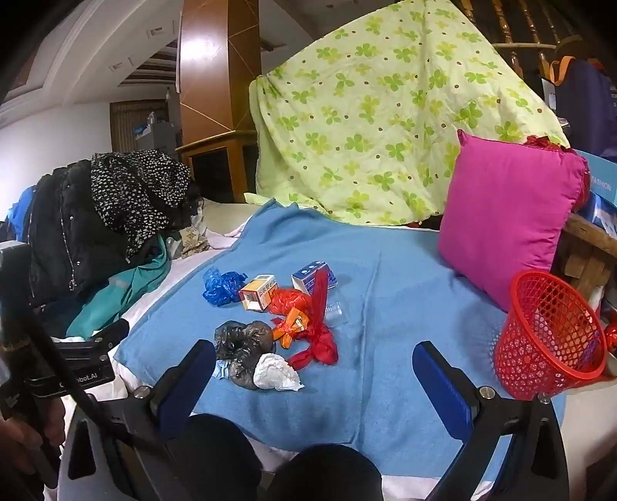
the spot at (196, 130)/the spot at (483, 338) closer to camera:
The spot at (483, 338).
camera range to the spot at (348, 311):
45.7 cm.
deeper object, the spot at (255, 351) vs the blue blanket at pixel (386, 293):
The blue blanket at pixel (386, 293).
